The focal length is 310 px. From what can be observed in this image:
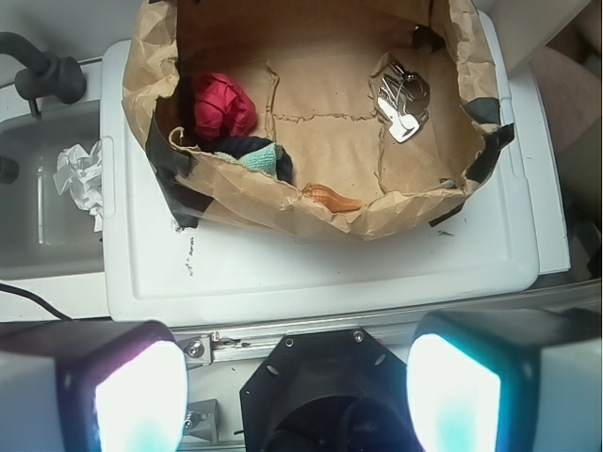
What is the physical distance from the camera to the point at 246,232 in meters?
0.290

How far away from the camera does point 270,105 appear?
29.8 cm

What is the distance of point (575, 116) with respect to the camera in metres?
0.333

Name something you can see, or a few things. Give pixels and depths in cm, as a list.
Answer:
- white lid (330,274): 28.5 cm
- silver keys (402,104): 29.5 cm

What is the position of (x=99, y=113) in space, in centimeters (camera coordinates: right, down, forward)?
(-19.5, -12.2, 31.2)

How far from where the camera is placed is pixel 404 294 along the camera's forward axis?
281 millimetres

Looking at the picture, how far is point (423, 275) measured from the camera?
28.3cm

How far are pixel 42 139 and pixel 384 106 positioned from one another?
14.05 inches

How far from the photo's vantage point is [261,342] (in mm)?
281

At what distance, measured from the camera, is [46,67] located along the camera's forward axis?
0.902ft

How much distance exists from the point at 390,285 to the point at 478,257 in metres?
0.088

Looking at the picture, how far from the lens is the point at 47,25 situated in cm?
27.2

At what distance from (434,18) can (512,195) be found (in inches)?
6.95

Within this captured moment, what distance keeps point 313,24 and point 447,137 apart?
0.168 m

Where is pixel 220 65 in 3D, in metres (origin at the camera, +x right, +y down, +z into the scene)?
(-0.066, -0.165, 0.303)
